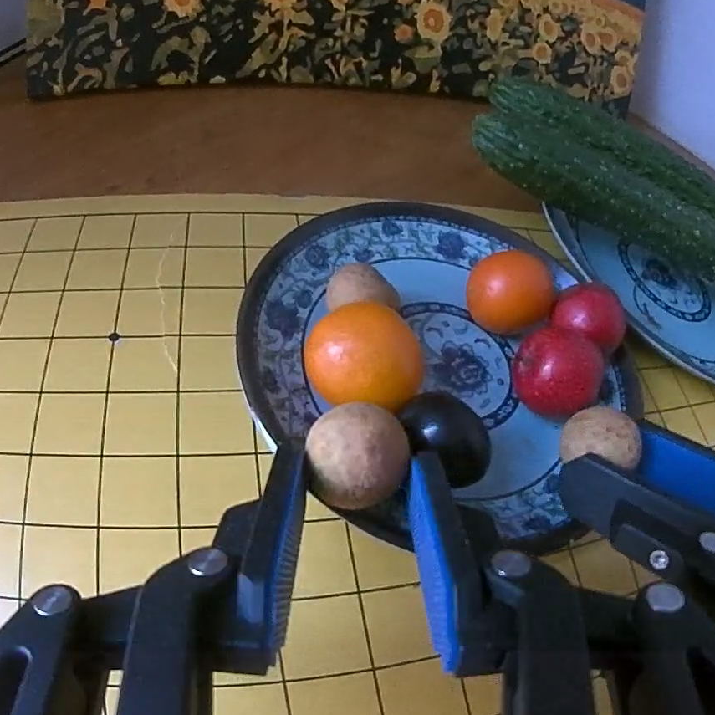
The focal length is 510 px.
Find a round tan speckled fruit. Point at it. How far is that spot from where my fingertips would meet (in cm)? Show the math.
Where the fingertips would meet: pixel (350, 466), depth: about 13.1 cm
Round tan speckled fruit: pixel (357, 454), depth: about 11.2 cm
Ahead = object depth - fingertip depth = 11.2 - 13.1 = -1.9 cm
Right of the fingertips: about 0.2 cm
Down from the fingertips: about -0.8 cm
Distance = sqrt(ahead^2 + right^2 + down^2) = sqrt((-1.9)^2 + 0.2^2 + (-0.8)^2) = 2.1 cm
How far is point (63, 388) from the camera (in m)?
0.15
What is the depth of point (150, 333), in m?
0.17
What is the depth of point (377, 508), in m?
0.13
